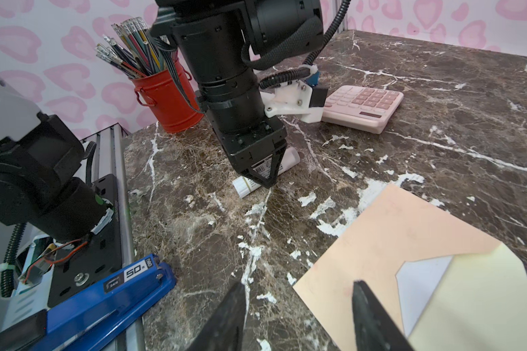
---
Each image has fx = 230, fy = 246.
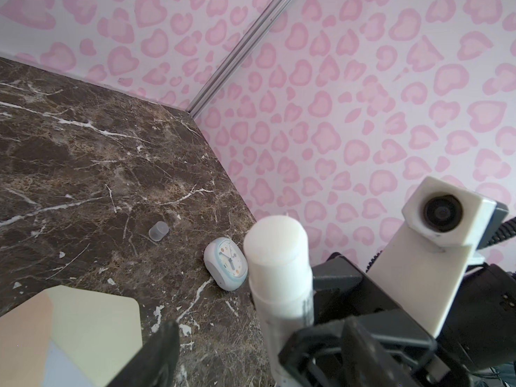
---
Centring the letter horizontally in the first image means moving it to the left.
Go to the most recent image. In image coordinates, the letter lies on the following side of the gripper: left.
